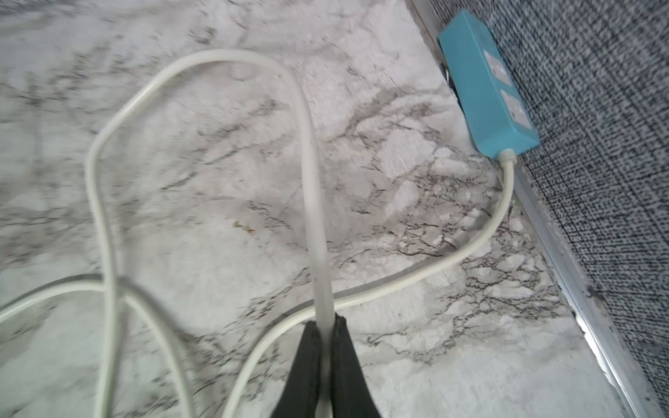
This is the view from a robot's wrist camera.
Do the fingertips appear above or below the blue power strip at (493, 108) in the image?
below
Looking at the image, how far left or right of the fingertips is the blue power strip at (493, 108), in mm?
right by 147 mm
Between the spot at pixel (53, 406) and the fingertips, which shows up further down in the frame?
the spot at pixel (53, 406)
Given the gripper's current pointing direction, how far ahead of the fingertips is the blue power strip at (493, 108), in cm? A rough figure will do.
17 cm
